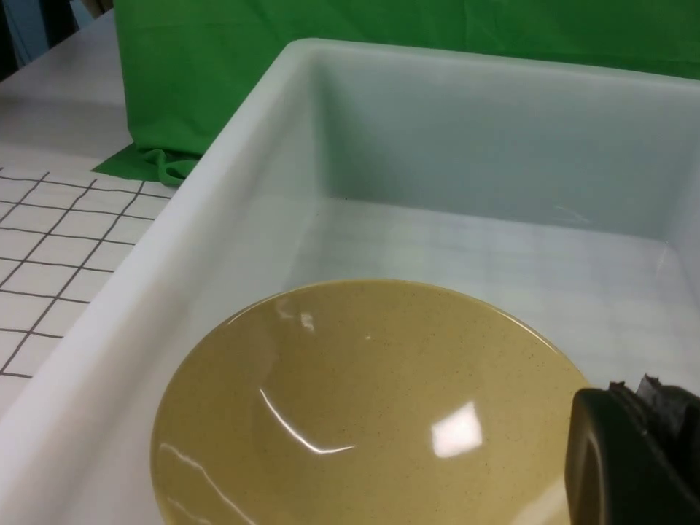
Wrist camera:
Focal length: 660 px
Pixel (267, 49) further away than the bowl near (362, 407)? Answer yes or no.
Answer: Yes.
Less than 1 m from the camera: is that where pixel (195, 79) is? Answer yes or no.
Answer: Yes.
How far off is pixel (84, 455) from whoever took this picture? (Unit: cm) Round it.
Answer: 26 cm.
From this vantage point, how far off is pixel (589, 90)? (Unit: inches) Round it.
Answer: 22 in.
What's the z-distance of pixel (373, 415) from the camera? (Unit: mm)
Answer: 390 mm.
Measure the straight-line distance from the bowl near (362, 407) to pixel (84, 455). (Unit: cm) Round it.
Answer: 17 cm.
